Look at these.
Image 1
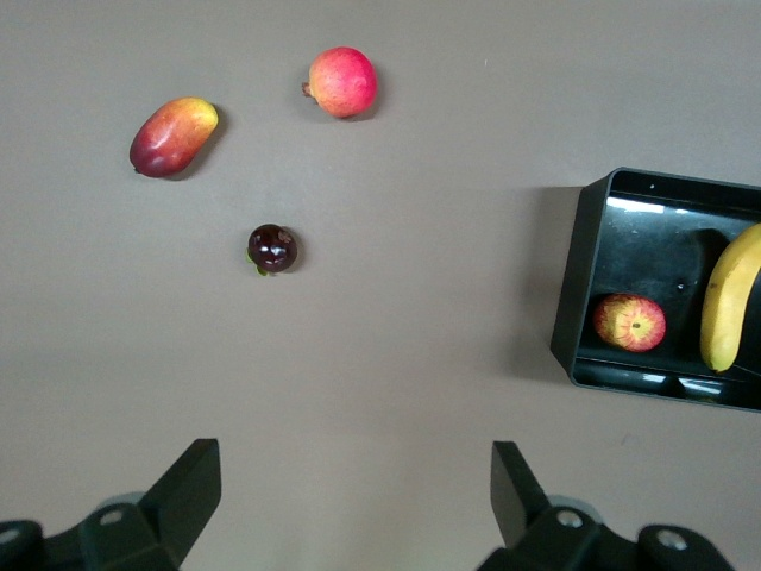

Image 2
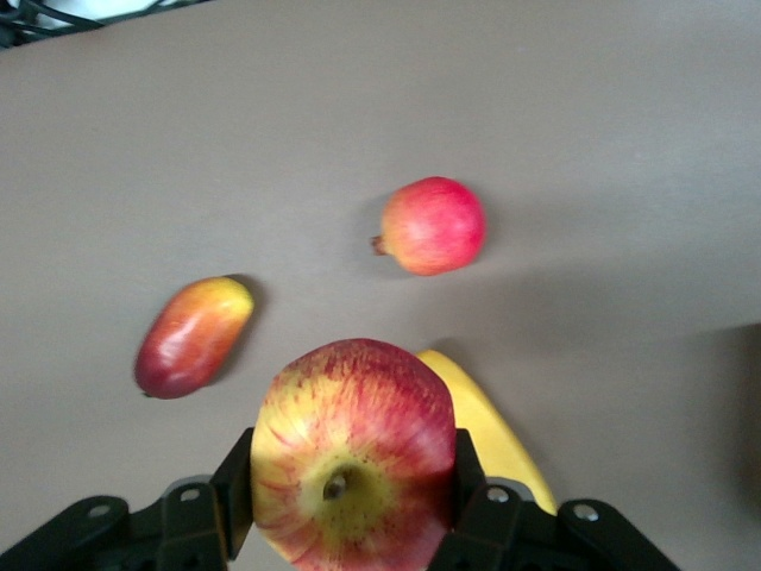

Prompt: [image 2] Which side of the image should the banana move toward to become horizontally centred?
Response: left

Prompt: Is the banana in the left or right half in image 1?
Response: right

